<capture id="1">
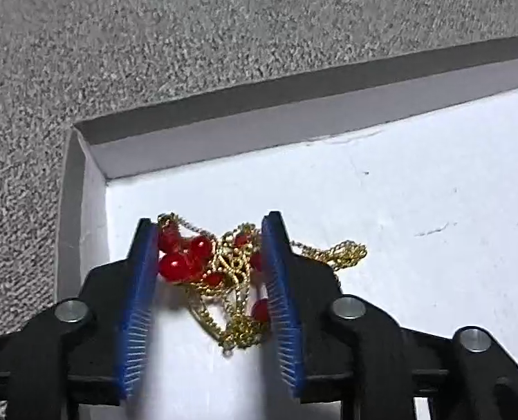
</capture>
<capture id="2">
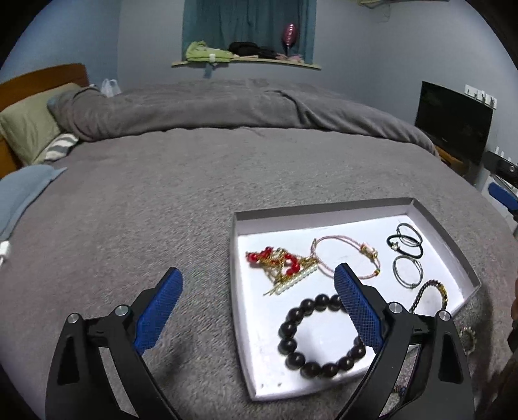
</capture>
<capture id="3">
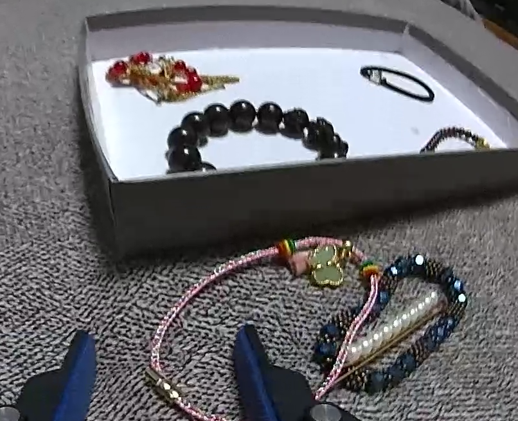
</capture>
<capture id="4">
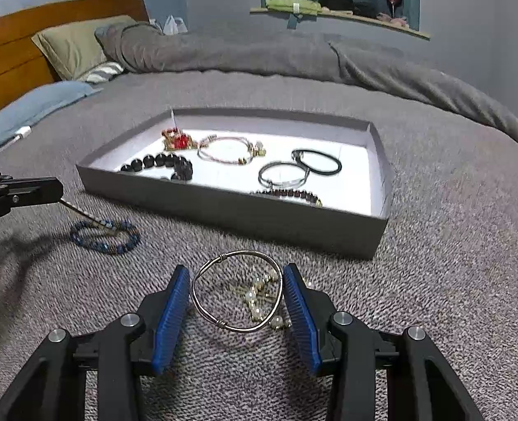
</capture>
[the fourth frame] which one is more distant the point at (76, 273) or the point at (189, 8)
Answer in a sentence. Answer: When the point at (76, 273) and the point at (189, 8) are compared by camera distance, the farther is the point at (189, 8).
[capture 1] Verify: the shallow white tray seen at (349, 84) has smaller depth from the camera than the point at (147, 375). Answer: Nope.
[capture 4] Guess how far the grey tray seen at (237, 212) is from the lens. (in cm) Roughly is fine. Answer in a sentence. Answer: The estimated depth of the grey tray seen at (237, 212) from the camera is 17 centimetres.
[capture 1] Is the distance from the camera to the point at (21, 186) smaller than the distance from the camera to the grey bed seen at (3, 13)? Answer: Yep.
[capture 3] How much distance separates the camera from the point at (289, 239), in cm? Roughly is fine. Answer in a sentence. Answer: The z-distance from the camera to the point at (289, 239) is 15 centimetres.
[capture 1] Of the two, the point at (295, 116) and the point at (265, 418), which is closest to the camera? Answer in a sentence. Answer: The nearer to the camera, of the point at (295, 116) and the point at (265, 418), is the point at (265, 418).
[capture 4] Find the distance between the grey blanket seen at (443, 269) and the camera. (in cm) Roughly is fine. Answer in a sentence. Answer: The grey blanket seen at (443, 269) lies at roughly 15 centimetres from the camera.
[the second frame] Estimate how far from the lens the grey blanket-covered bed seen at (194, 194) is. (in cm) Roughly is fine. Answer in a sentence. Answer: The grey blanket-covered bed seen at (194, 194) is at a depth of 31 centimetres.
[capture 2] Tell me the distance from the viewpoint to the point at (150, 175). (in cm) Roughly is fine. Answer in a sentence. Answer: The camera is separated from the point at (150, 175) by 36 centimetres.
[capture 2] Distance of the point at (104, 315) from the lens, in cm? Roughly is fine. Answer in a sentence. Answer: The depth at the point at (104, 315) is 14 centimetres.
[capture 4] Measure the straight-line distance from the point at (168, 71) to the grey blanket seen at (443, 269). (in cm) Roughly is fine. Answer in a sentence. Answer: The estimated distance from the grey blanket seen at (443, 269) to the point at (168, 71) is 103 centimetres.
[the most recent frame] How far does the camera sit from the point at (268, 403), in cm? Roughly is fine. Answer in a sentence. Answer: The point at (268, 403) appears at a camera distance of 9 centimetres.
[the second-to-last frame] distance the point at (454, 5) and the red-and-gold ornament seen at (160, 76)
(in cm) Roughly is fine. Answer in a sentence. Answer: Taking depth into account, the point at (454, 5) and the red-and-gold ornament seen at (160, 76) are 97 centimetres apart.
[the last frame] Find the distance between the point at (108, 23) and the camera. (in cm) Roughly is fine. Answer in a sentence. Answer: The point at (108, 23) has a depth from the camera of 90 centimetres.
